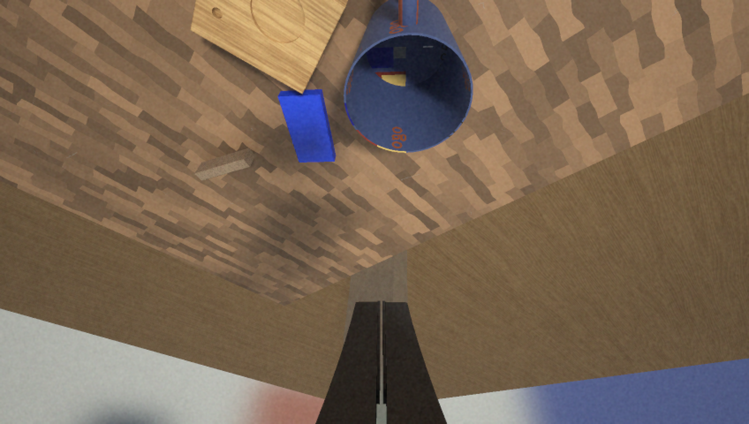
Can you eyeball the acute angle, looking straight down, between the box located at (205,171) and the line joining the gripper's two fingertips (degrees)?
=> 20°.
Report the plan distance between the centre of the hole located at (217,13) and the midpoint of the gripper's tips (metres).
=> 0.114 m.
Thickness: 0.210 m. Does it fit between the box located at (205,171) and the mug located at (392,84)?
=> No.
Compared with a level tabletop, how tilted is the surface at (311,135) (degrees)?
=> 0°.
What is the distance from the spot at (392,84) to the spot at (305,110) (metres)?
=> 0.076 m.
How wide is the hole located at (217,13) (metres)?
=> 0.006 m.
